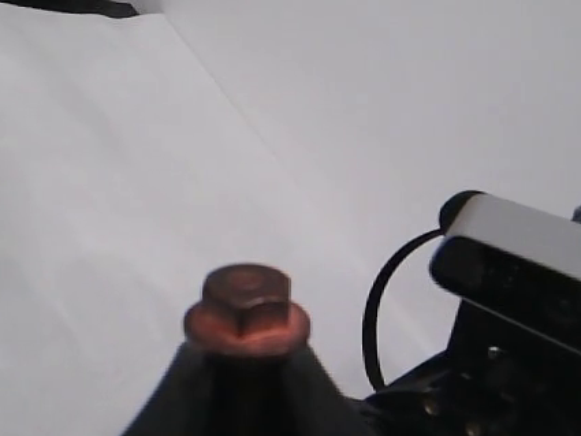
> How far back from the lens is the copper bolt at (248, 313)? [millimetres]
96
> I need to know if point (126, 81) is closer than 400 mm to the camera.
Nope.
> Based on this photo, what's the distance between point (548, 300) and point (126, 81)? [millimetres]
505
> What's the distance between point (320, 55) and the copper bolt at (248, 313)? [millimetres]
645
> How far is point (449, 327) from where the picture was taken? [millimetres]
738
